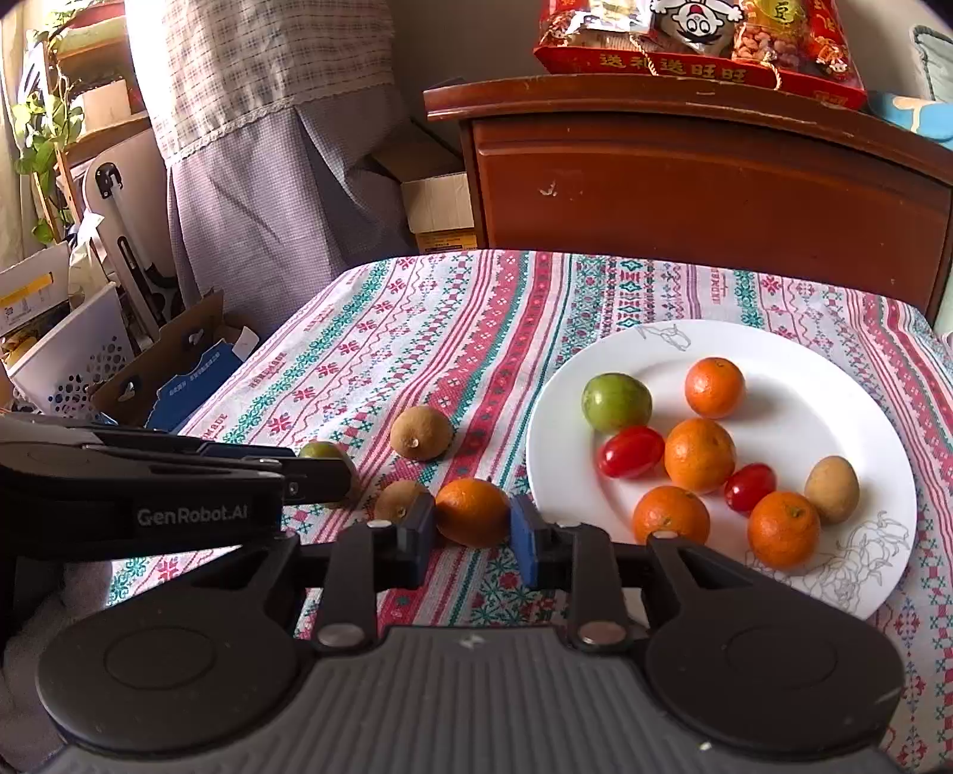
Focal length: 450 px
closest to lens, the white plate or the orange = the orange
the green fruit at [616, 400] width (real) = 0.032 metres
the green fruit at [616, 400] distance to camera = 0.191 metres
